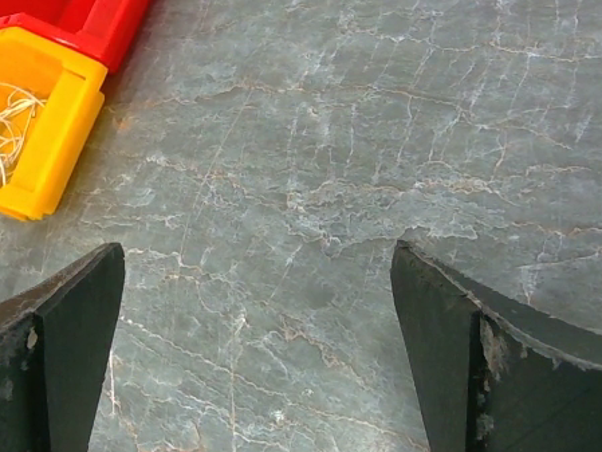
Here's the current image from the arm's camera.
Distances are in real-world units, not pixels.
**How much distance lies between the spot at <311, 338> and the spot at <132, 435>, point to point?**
11.0 cm

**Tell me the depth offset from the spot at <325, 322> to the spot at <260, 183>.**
4.7 cm

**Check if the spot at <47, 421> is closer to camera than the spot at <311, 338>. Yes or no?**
Yes

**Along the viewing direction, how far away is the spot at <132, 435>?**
26.6 cm

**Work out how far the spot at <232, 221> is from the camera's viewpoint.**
28.6 cm

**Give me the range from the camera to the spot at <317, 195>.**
26.6 cm

